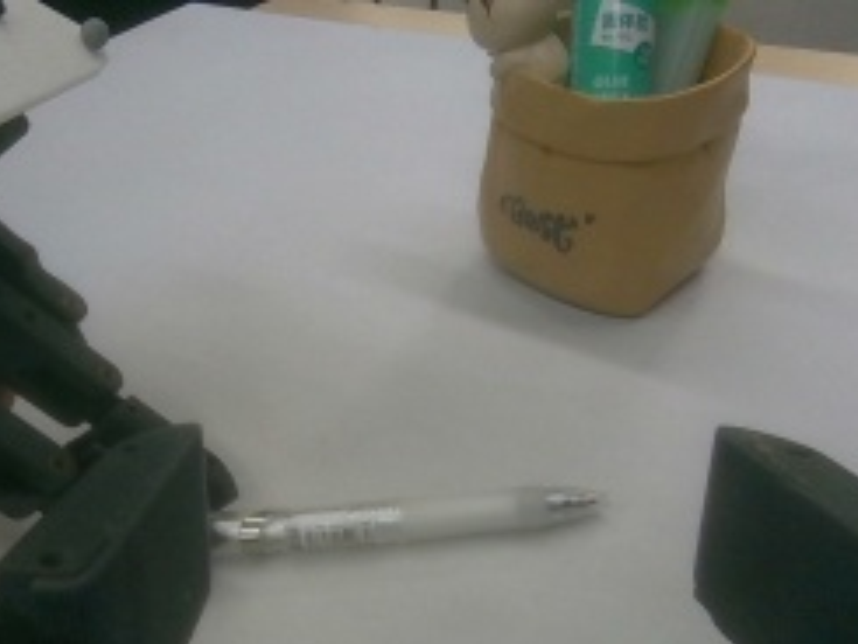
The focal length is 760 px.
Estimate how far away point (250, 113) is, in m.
0.43
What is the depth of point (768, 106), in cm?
36.4
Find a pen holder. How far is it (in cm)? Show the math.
Location: (604, 166)
Edges: (490, 144), (722, 179)
Span in pixels = sqrt((722 - 490)**2 + (179 - 144)**2) = 235 px
Real span ~ 7.4 cm
Distance = focal length * real span / span in pixels = 760 * 7.4 / 235 = 23.9 cm
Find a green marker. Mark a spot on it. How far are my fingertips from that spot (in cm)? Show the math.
Where the fingertips would meet: at (444, 464), depth ~ 11.2 cm
Green marker: at (614, 36), depth ~ 22.3 cm
Forward = object depth - fingertip depth = 22.3 - 11.2 = 11.1 cm
Right of the fingertips ~ 5.9 cm
Down from the fingertips ~ -12.0 cm
Distance = sqrt(forward**2 + right**2 + down**2) = sqrt(11.1**2 + 5.9**2 + (-12.0)**2) = 17.4 cm
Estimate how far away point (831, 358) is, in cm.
23.8
